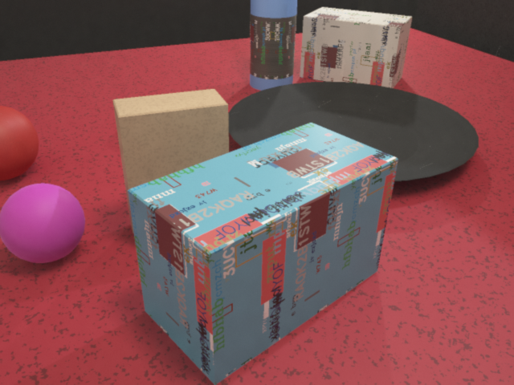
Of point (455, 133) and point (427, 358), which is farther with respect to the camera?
point (455, 133)

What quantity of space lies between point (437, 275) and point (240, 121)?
0.783 feet

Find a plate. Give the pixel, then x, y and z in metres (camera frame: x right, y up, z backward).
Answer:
(364, 120), at (0.110, 0.074, -0.502)

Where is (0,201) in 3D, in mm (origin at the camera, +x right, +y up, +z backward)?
(-193, -7, -368)

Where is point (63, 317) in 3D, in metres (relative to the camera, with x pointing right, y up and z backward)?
(-0.107, -0.069, -0.268)

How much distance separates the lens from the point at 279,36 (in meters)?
0.55

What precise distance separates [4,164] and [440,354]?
1.068ft

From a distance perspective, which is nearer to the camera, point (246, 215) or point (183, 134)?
point (246, 215)

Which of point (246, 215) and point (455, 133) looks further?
point (455, 133)

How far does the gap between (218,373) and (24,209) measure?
0.15 metres

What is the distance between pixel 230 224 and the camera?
0.21 meters

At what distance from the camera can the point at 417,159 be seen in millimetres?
423

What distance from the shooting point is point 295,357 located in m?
0.25

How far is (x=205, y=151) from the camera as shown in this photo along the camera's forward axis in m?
0.30

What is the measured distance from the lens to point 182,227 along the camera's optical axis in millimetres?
205

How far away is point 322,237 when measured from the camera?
24.3 cm

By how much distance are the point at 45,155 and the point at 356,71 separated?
0.37 meters

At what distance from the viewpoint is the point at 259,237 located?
0.21m
